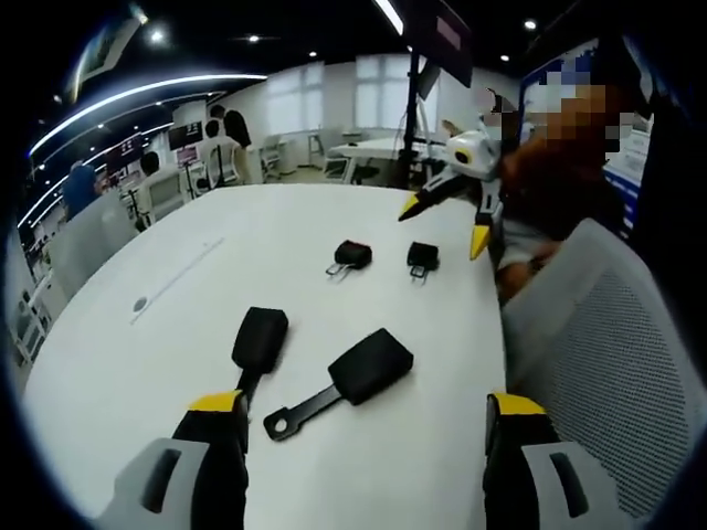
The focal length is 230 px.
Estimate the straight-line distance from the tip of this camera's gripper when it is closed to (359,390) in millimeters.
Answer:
85

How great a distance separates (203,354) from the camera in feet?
0.765

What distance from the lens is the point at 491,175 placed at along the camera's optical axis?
0.273 metres

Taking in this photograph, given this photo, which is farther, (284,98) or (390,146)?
(284,98)

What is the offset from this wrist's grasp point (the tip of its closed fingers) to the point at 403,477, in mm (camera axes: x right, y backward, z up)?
(29, -27, -104)

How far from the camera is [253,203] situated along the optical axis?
65.1 centimetres

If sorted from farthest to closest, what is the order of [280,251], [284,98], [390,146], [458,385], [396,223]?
1. [284,98]
2. [390,146]
3. [396,223]
4. [280,251]
5. [458,385]

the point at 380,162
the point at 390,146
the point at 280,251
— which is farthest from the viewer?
the point at 380,162

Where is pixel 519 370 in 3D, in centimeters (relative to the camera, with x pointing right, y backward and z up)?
(18.5, -22.0, -10.5)

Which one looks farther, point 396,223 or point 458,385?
point 396,223

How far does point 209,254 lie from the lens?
1.368 feet

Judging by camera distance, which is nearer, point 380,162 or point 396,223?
point 396,223

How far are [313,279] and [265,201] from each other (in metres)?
0.462

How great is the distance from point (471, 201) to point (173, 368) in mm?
809

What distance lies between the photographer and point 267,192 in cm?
74.0

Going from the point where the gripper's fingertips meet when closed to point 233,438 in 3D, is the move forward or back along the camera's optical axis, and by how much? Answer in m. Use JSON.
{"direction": "back", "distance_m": 0.051}

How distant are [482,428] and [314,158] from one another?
4.877 meters

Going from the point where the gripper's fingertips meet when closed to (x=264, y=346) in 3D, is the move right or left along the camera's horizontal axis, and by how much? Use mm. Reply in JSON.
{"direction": "left", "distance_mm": 108}

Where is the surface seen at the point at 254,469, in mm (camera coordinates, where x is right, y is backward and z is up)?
(-97, -140, -166)

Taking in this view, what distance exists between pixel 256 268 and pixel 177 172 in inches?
87.22

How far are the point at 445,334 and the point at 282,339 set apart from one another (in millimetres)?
192

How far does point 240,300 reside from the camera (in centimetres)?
31.0

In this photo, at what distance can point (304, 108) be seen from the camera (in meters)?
3.631

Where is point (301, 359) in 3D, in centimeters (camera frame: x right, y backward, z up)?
(-6.9, -23.9, -8.4)

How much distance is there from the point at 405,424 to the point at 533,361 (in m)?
0.160

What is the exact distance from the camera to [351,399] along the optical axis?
0.626ft

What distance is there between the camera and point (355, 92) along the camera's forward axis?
10.752 feet
